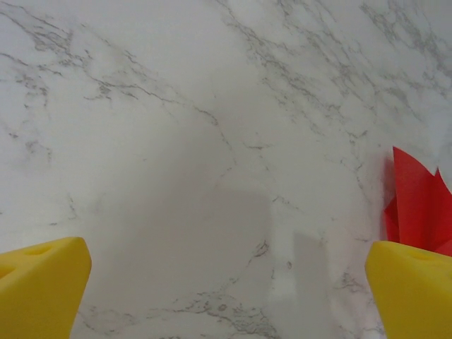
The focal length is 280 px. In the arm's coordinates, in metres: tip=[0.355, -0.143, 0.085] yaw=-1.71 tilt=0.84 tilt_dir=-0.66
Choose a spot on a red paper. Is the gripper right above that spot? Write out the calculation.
Red paper: at (418, 215)
Spot straight below the gripper: (165, 240)
Offset right in the picture ≈ 0.234 m
Offset up in the picture ≈ 0.017 m
Picture right, in the arm's axes = (cos(yaw), sin(yaw)) = (cos(-1.71), sin(-1.71)) = (-0.139, -0.990)
Picture up, in the arm's axes = (-sin(yaw), cos(yaw)) = (0.990, -0.139)
Move = offset right × picture right + offset up × picture up = 0.234 × (-0.139, -0.990) + 0.017 × (0.990, -0.139) = (-0.016, -0.234) m
New position = tip + move = (0.355, -0.143) + (-0.016, -0.234) = (0.339, -0.377) m
Distance to move = √((-0.016)² + (-0.234)²) = 0.235 m
Lined up (within 0.02 m)? 0.235 ≥ 0.02, so no
